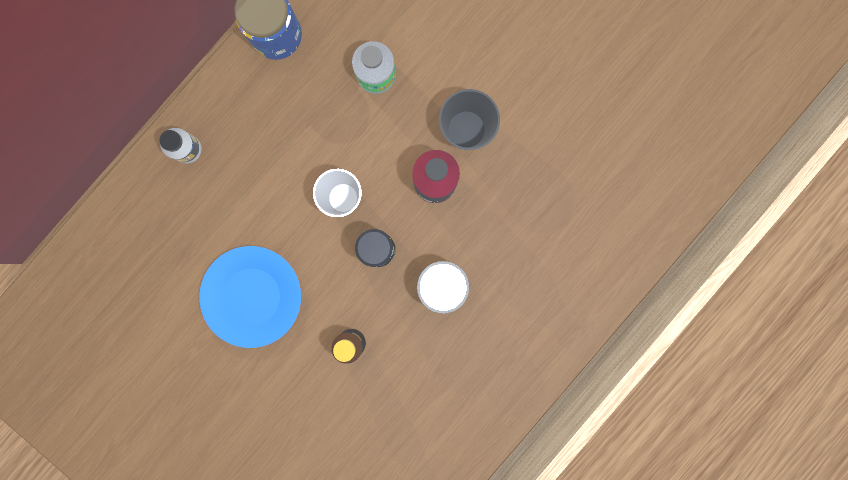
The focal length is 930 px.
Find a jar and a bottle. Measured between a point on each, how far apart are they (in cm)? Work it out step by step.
Jar: pixel (269, 26), depth ≈ 129.7 cm
Bottle: pixel (374, 67), depth ≈ 132.2 cm
Offset across the image ≈ 15.4 cm
Depth offset = 132.2 − 129.7 = 2.5 cm
Straight-line distance = √(offset across the image² + depth offset²) = √(15.4² + 2.5²) = 15.6 cm
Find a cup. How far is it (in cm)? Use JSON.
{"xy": [337, 192], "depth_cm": 142.9}
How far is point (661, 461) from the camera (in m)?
2.16
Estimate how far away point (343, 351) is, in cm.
129.1
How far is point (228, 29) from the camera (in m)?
2.19
